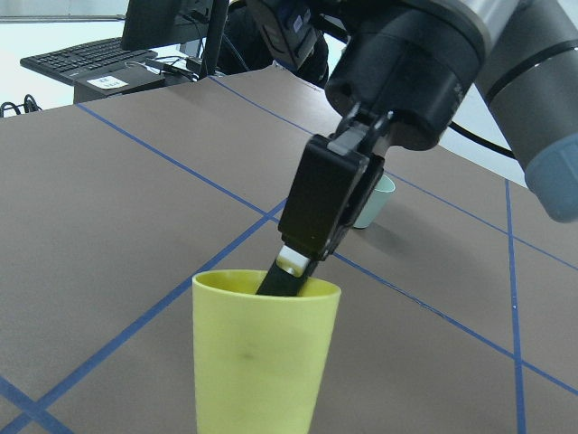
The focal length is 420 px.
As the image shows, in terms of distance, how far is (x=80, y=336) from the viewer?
380 mm

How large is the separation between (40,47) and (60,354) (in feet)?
3.386

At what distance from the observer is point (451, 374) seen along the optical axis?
1.641 ft

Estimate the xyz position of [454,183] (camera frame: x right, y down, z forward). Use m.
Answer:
(0.413, -0.089, 1.046)

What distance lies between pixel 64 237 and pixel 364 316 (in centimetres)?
36.8

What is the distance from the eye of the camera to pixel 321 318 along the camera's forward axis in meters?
0.224

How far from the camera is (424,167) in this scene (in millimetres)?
1062

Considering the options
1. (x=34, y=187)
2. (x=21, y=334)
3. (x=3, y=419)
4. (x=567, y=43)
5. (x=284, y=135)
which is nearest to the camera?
(x=567, y=43)

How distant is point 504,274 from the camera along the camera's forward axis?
0.749 metres

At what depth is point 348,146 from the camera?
0.686 ft

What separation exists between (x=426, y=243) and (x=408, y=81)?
563 millimetres

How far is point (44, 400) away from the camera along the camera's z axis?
0.327m

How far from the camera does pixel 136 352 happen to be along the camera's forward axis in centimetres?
38.7

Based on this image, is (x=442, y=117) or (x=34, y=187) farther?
(x=34, y=187)

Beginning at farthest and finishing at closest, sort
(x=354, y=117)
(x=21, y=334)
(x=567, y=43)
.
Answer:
(x=21, y=334)
(x=567, y=43)
(x=354, y=117)

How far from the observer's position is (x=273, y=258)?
564 mm

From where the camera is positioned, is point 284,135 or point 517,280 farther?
point 284,135

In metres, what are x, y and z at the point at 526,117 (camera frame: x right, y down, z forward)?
(0.165, -0.071, 0.292)

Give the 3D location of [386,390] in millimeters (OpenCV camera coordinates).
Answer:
(105, 183, 449)

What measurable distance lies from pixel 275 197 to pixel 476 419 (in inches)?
16.40

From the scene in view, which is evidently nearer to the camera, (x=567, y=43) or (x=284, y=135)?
(x=567, y=43)

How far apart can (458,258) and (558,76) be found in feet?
1.646

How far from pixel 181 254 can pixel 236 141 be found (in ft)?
1.189
